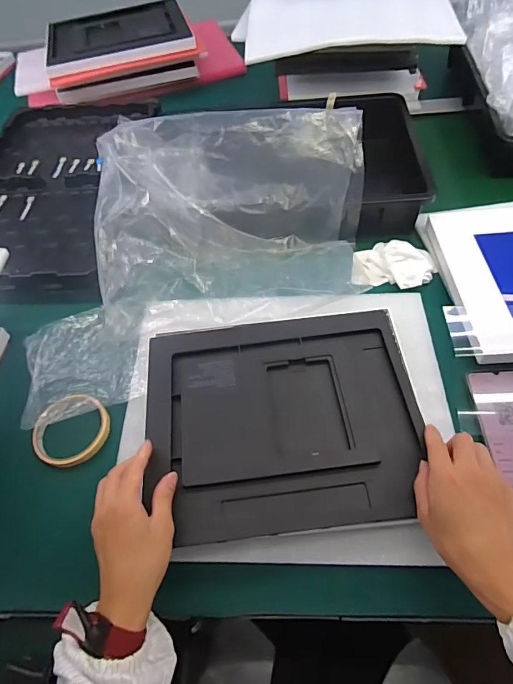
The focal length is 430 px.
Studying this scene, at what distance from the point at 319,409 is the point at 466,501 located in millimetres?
169

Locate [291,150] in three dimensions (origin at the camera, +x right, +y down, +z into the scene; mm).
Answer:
(47, -254, 566)

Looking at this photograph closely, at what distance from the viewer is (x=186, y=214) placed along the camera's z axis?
0.609m

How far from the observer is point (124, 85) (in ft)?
3.012

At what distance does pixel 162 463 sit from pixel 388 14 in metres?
0.746

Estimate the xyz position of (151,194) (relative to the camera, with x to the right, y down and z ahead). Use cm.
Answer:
(-14.7, -20.8, 60.3)

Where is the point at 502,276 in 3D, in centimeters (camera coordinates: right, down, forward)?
(38.4, -10.3, 66.9)

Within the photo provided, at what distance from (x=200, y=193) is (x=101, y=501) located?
1.571 feet

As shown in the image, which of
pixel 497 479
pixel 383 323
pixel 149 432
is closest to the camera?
pixel 497 479

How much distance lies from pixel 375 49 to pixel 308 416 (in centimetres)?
59.0

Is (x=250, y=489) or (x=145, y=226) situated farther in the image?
(x=145, y=226)

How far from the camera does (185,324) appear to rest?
564mm

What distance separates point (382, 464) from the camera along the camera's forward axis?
0.435m

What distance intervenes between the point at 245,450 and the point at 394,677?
35.0 cm

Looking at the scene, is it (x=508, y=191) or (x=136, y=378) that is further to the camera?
(x=508, y=191)

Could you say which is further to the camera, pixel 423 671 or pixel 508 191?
pixel 508 191

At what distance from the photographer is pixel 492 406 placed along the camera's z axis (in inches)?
19.04

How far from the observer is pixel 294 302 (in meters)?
0.570

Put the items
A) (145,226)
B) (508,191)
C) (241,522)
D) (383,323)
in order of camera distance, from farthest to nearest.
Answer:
1. (508,191)
2. (145,226)
3. (383,323)
4. (241,522)

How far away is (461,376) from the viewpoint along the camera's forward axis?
50.1 centimetres

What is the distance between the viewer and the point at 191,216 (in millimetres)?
610

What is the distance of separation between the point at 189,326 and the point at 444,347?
0.317 m

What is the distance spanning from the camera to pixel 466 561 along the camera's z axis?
34.3 cm
